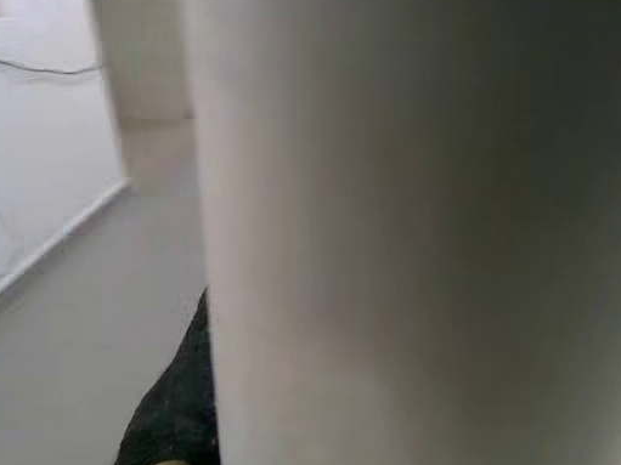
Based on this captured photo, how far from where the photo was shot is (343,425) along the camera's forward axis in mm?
58

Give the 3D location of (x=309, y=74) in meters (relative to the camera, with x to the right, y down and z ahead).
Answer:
(0.000, -0.016, 0.051)

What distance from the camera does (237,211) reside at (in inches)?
2.21

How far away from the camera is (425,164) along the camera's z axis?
5.1 centimetres

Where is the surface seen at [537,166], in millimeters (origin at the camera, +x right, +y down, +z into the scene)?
(23, -7, 51)

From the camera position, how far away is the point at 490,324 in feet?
0.177

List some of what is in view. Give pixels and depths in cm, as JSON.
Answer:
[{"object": "big blurry white leg", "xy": [418, 256], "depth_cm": 5.3}]

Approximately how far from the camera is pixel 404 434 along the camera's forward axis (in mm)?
58

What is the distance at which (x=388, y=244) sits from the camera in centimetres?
5.3

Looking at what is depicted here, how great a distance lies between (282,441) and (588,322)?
38mm

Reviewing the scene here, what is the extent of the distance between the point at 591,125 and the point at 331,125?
0.026 metres

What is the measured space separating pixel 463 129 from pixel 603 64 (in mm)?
15

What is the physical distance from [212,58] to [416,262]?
3.1 cm

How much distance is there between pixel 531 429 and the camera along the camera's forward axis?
0.057 meters

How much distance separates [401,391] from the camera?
5.7 cm
